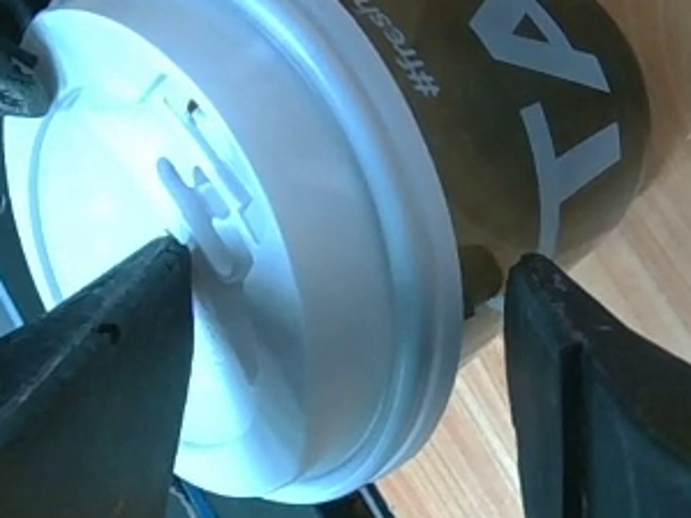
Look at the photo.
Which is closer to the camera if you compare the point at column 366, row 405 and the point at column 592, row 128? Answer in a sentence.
Between the point at column 366, row 405 and the point at column 592, row 128, the one that comes first in depth is the point at column 366, row 405.

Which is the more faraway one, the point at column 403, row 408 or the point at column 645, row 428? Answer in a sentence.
Of the point at column 403, row 408 and the point at column 645, row 428, the camera is farther from the point at column 403, row 408.

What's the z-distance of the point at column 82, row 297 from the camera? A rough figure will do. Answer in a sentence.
The scene depth at the point at column 82, row 297 is 12 centimeters.

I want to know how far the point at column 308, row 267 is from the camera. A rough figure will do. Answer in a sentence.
In this image, the depth of the point at column 308, row 267 is roughly 12 centimeters.

